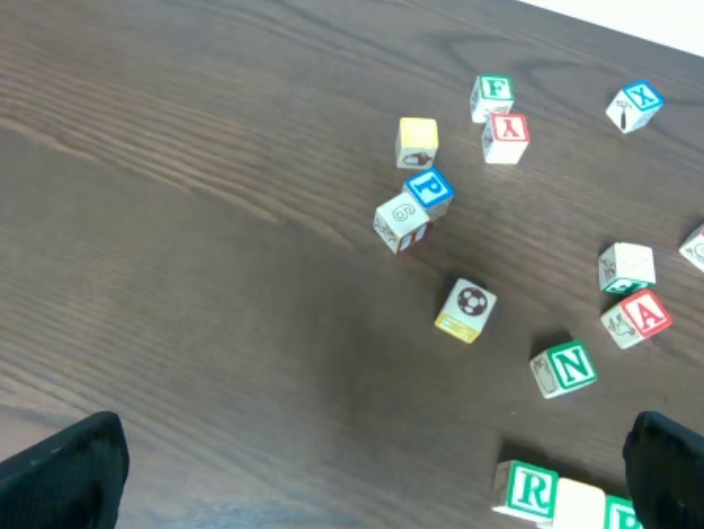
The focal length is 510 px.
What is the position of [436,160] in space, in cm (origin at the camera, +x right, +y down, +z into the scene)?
(7.4, -9.0, 44.2)

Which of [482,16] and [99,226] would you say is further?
[482,16]

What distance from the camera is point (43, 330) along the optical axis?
36.2 centimetres

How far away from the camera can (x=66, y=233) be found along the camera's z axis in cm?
39.5

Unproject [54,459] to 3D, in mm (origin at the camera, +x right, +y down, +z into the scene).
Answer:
(-45, 29, 78)

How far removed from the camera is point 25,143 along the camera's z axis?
1.404ft

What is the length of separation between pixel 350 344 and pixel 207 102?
9.99 inches

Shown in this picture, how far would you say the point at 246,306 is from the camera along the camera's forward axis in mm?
376

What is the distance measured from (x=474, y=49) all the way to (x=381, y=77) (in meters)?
0.10

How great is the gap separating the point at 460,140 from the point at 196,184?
23.0 cm

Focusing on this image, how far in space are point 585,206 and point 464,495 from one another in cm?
25.9

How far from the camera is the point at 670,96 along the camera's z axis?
0.49m

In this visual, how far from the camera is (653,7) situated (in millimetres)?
498

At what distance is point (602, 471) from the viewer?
33.8cm

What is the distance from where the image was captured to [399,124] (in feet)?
1.50

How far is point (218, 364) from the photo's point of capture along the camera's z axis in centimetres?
35.7

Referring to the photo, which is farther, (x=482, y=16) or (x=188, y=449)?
(x=482, y=16)

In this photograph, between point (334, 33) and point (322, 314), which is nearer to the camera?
point (322, 314)

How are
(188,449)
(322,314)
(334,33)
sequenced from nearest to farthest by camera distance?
(188,449) < (322,314) < (334,33)

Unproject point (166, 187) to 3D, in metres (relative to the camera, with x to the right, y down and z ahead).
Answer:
(-0.149, -0.062, 0.416)

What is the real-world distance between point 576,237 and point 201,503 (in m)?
0.34

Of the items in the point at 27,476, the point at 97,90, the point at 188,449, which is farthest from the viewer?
the point at 97,90

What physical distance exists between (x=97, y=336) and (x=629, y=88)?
49.0 centimetres
